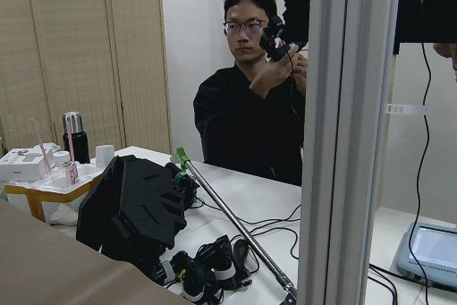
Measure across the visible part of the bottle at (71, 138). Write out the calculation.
Physical size ≈ 6.5 cm
Opposite edges: (64, 140), (86, 136)
Size in pixels = √((86 − 64)² + (140 − 136)²) = 22 px
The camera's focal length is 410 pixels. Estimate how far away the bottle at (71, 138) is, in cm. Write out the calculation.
Distance from the camera = focal length × physical size / size in pixels = 410 × 6.5 / 22 = 121.1 cm
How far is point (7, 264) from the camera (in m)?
0.723
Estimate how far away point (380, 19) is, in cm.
30.9
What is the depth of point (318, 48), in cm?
34.3
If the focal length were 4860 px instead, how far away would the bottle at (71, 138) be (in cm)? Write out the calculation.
Distance from the camera = focal length × physical size / size in pixels = 4860 × 6.5 / 22 = 1435.9 cm
